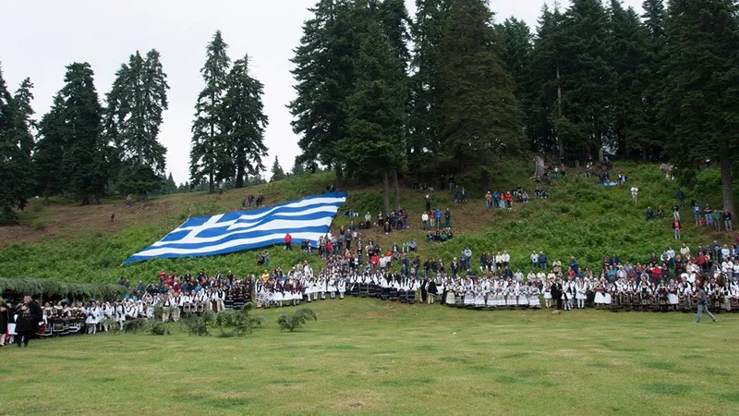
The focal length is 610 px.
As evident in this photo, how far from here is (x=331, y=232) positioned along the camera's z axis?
44719 mm

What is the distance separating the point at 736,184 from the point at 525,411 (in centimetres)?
4070

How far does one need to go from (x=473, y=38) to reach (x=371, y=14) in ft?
31.2

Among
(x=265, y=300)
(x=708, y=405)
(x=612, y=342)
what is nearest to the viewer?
(x=708, y=405)

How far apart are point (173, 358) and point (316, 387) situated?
5.74 m

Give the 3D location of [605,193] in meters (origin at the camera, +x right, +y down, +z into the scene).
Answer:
(17.60, -1.07, 45.78)

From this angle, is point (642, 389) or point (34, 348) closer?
point (642, 389)

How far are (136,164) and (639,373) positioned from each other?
59588 millimetres

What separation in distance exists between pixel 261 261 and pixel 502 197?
18.4 metres

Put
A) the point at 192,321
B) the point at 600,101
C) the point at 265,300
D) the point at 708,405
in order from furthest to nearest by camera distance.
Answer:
the point at 600,101 → the point at 265,300 → the point at 192,321 → the point at 708,405

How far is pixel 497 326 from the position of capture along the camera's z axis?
2352 cm

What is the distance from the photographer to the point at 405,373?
12.5 metres

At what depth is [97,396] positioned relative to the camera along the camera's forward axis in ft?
34.5

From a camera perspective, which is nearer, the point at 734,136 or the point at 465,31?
the point at 734,136

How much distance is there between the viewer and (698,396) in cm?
993

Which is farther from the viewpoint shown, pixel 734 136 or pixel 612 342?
pixel 734 136

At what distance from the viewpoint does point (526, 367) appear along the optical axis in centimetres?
1276

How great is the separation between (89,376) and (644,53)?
55399 mm

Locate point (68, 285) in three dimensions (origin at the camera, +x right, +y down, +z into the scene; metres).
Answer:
(-14.07, 3.61, 28.72)

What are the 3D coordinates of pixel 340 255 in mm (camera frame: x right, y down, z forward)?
(-1862, 3045, 39281)

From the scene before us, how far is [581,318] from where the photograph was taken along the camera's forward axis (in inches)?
1022

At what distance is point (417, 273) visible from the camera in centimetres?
3350

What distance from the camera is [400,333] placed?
848 inches
